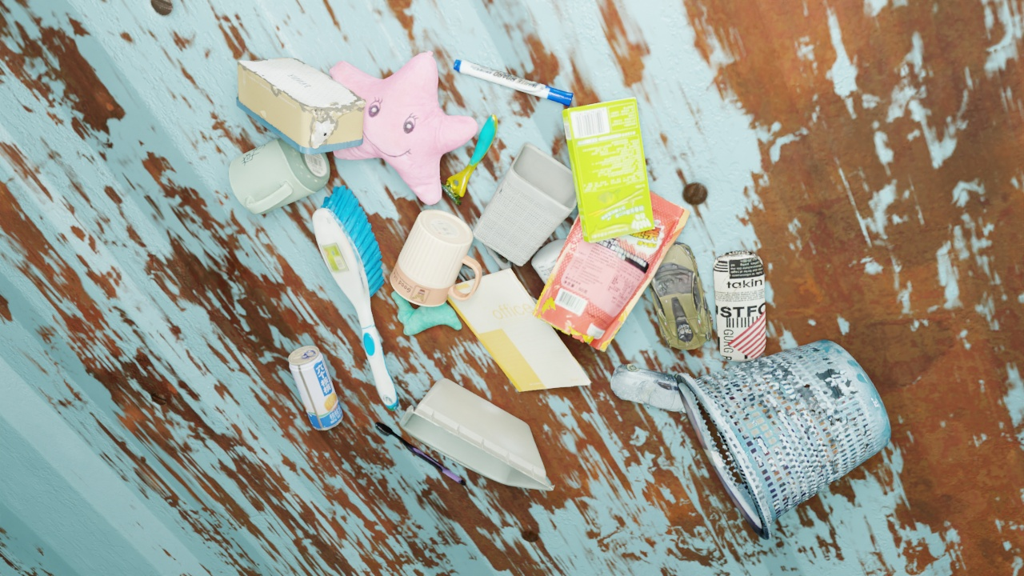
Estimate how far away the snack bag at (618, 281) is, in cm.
91.1
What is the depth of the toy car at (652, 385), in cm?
105.3
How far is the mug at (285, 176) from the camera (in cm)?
95.2
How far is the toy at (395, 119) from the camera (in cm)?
89.1
